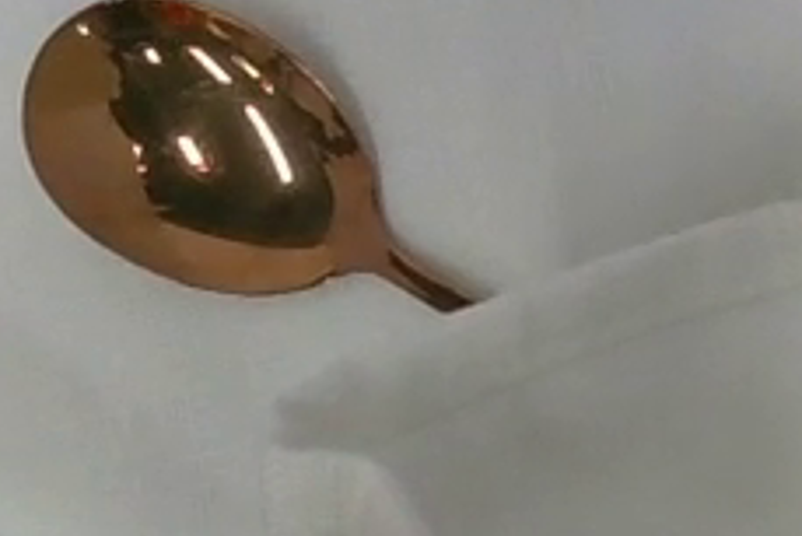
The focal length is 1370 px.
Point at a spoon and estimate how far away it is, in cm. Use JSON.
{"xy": [187, 141], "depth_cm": 19.8}
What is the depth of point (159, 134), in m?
0.20
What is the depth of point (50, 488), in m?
0.23
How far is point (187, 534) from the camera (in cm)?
22.5
